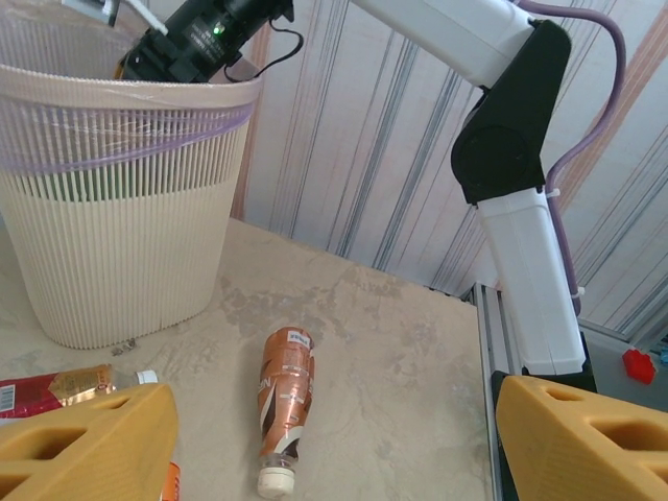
left/right + up/down from the gripper's centerline to the white cap near <277, 480>
Answer in centimeters. Answer: 4.9 centimeters left / 26.9 centimeters down.
Estimate the left/right move needed to align the gripper with the orange label near <288, 362>. Answer in centimeters. Answer: 4.6 centimeters left.
How far does the hand need to go straight ahead to be even with the white cap near <277, 480>? Answer in centimeters. Answer: 16.1 centimeters.
How far ahead of the fingertips is the orange label near <288, 362>, measured along the gripper's pointing direction? Answer in centimeters. Answer: 26.0 centimeters.
